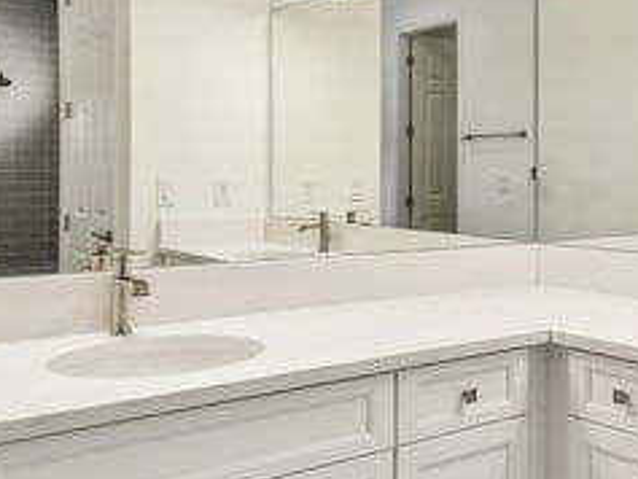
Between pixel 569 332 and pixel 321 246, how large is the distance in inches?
27.5

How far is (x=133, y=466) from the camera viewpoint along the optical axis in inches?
49.5

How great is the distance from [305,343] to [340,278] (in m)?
0.50

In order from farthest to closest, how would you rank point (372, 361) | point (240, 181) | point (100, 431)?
1. point (240, 181)
2. point (372, 361)
3. point (100, 431)

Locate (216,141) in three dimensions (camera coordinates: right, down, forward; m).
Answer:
(-0.24, -0.25, 1.92)

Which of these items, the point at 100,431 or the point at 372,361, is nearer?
the point at 100,431

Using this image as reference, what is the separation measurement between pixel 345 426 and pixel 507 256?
3.72 feet

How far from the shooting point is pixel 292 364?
1423 millimetres

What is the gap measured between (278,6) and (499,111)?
84cm

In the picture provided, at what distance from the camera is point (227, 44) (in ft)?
6.34

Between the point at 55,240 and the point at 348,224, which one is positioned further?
the point at 348,224

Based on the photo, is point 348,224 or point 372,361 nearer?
point 372,361

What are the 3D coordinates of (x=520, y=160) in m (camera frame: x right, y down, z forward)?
(0.66, -0.26, 2.46)

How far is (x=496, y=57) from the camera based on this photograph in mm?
2426

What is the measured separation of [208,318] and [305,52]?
75cm

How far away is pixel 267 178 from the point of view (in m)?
2.01

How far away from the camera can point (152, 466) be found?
4.18ft

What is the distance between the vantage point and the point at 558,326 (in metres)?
1.75

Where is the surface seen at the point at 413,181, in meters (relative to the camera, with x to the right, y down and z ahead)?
(0.29, -0.18, 2.31)

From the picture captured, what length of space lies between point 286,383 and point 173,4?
0.98 meters

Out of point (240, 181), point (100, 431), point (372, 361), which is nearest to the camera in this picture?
point (100, 431)

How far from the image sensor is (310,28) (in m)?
2.09

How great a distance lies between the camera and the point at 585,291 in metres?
2.30
